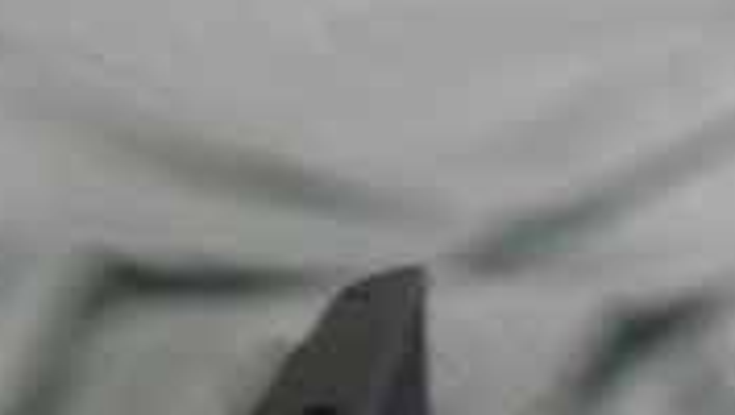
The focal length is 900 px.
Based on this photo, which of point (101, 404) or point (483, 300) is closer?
point (101, 404)

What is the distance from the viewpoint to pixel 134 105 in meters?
0.188

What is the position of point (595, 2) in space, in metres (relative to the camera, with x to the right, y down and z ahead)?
(0.056, -0.050, 0.219)

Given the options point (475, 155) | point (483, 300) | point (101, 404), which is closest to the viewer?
point (101, 404)

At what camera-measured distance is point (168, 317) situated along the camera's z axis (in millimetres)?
161

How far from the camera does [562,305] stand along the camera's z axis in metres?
0.170

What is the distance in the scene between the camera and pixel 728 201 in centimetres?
18.8

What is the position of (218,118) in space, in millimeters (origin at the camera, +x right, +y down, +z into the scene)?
(-28, -17, 188)

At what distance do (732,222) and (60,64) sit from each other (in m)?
0.141

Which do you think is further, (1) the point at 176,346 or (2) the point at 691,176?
(2) the point at 691,176

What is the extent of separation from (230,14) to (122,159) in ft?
0.146

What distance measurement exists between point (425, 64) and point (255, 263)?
0.206ft

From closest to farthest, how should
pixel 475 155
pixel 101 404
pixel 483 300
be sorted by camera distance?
pixel 101 404
pixel 483 300
pixel 475 155

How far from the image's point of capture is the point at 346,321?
9.3 centimetres

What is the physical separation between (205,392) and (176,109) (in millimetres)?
62

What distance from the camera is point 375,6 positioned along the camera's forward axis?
0.212 metres

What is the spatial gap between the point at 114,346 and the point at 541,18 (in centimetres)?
12.2

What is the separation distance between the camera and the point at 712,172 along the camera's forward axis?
19.2 cm

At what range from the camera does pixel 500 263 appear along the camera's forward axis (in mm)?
174

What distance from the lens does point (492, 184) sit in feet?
0.606

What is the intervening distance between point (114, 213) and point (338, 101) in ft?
0.166

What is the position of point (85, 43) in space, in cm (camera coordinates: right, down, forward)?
(-5.5, -3.2, 19.6)
